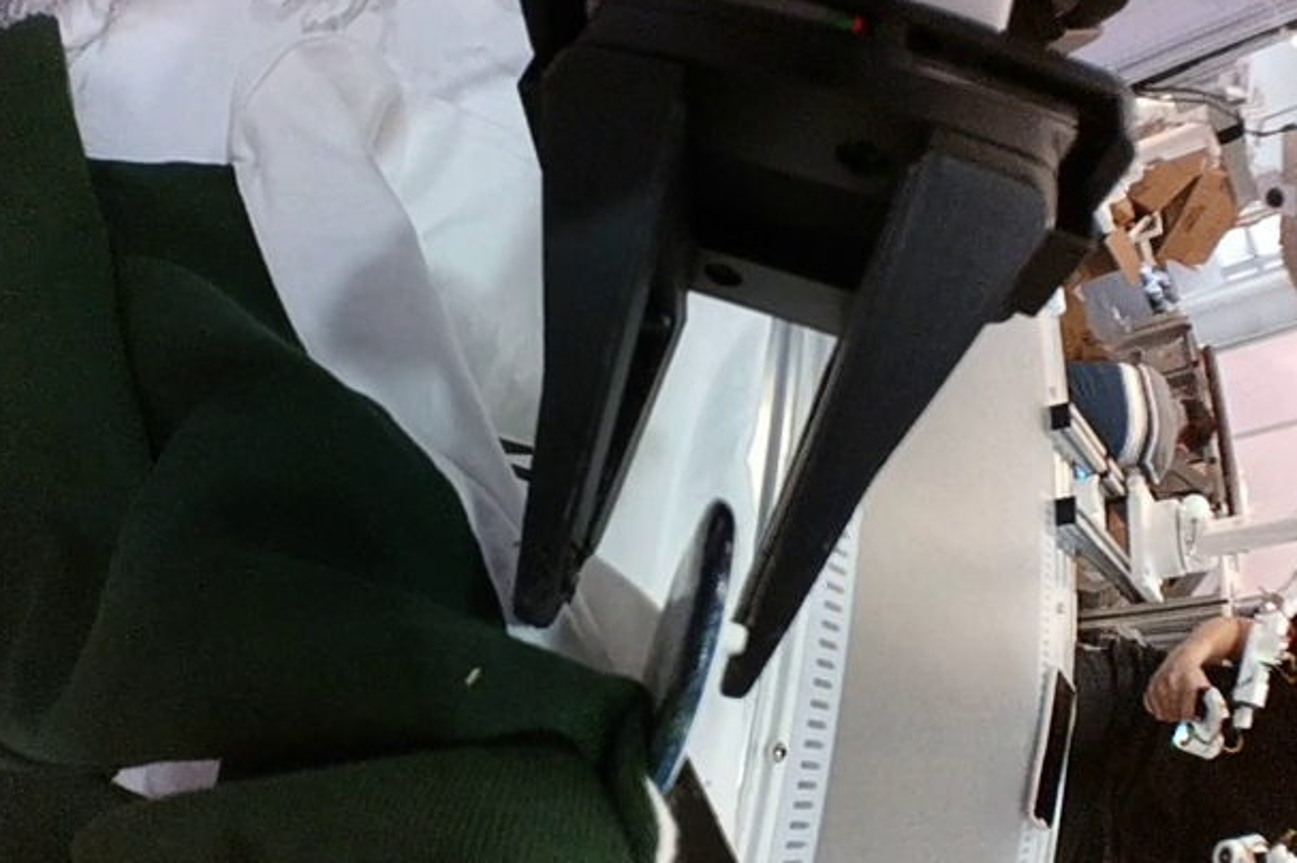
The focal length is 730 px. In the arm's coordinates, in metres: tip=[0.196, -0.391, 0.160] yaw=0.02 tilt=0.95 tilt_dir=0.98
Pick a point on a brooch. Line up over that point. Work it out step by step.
Brooch: pixel (695, 599)
Going straight down, the gripper lands at: (319, 685)
Gap right in the image ~ 0.002 m
Gap up in the image ~ 0.026 m
Image right, in the arm's axes = (cos(yaw), sin(yaw)) = (cos(0.02), sin(0.02)) = (1.000, 0.020)
Image up, in the arm's axes = (-sin(yaw), cos(yaw)) = (-0.020, 1.000)
Move = gap right * image right + gap up * image up = 0.002 * (1.000, 0.020) + 0.026 * (-0.020, 1.000) = (0.001, 0.026) m
Goal = tip + move = (0.196, -0.391) + (0.001, 0.026) = (0.197, -0.365) m
Length of the move = sqrt(0.001**2 + 0.026**2) = 0.026 m
Already lined up (within 0.02 m)? 0.026 >= 0.02, so no
